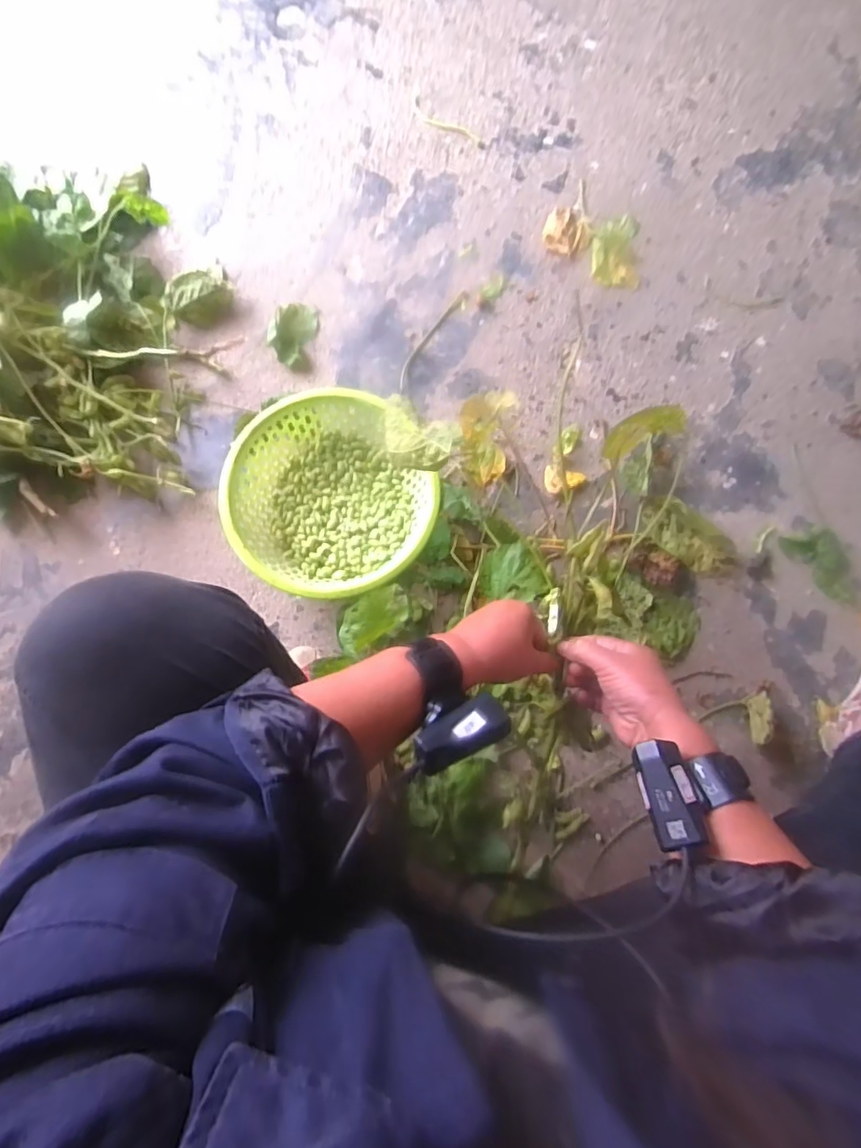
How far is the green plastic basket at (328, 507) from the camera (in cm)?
77.8
